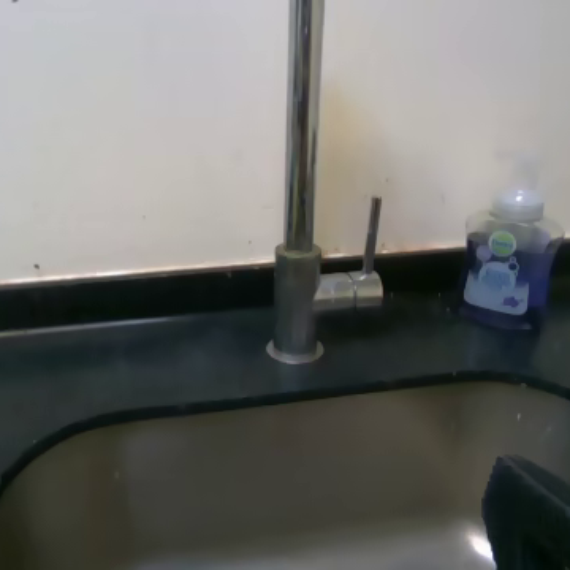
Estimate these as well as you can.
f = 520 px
Prompt: sideways offset the faucet vs gripper
Report lengths in centimetres. No need to be exact.
Response: 5 cm to the right

Prompt: Robot, is the soap bottle under 110 cm from your finger tips? (Y/N)
Response: Y

Prompt: If the hand keeps moving straight where it points, how far until the fingertips are level with the faucet, in centimetres? No need to be exact.
Response: 29 cm

